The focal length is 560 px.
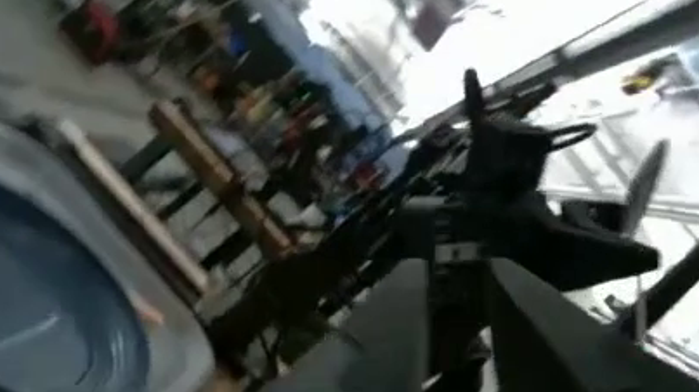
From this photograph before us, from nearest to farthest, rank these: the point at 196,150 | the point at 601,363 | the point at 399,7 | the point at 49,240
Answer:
the point at 601,363 < the point at 49,240 < the point at 196,150 < the point at 399,7

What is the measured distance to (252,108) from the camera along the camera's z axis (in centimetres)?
223.2

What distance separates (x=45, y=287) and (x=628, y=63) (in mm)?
2247

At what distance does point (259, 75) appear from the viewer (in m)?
5.070

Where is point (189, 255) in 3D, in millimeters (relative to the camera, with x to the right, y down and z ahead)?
(-238, 91, 883)

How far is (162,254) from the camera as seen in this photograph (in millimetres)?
795

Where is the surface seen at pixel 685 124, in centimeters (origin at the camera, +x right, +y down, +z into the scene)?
(203.5, -43.5, 317.8)

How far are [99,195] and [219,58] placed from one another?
14.978 feet

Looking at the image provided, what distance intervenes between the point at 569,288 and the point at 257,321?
0.512m

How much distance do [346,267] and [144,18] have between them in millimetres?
4996

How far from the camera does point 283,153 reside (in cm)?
219.5

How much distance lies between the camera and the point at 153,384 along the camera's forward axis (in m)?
0.570

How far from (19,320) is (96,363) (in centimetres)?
7.0

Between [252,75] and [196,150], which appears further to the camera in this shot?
[252,75]

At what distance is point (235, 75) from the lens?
16.697 feet

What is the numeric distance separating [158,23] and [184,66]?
43.0 cm

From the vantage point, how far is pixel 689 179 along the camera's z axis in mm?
3530

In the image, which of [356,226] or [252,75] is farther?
[252,75]

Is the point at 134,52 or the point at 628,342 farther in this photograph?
the point at 134,52

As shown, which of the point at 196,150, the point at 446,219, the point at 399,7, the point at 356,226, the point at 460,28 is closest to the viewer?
the point at 446,219

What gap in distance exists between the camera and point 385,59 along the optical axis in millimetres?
4998

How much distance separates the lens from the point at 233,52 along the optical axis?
199.85 inches

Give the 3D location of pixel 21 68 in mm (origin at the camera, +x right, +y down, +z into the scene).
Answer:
(-1887, -741, 3451)
